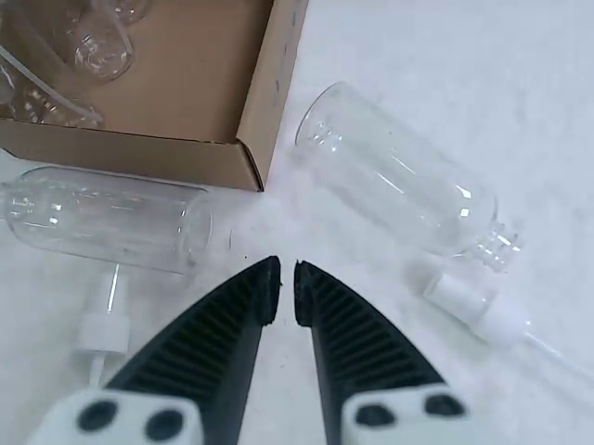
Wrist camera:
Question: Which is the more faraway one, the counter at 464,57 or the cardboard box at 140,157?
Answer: The counter

